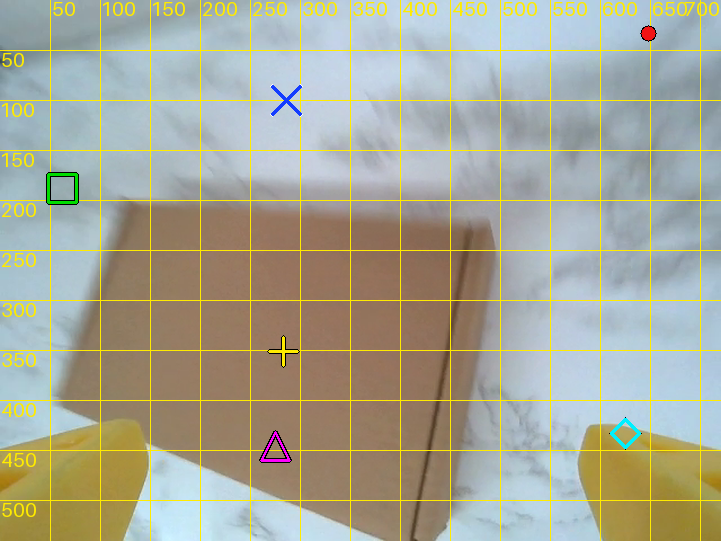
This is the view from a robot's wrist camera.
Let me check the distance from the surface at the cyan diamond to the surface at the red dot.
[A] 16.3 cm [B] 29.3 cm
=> B
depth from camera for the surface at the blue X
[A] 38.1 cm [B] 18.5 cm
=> A
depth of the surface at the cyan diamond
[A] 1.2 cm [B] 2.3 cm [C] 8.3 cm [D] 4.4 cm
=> C
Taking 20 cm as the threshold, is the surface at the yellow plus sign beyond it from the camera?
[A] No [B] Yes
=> B
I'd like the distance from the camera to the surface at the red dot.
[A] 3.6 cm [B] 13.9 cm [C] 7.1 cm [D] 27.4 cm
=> D
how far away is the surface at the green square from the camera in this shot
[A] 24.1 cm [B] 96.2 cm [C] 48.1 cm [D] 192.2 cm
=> C
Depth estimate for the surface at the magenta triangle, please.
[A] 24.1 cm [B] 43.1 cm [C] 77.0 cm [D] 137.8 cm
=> A
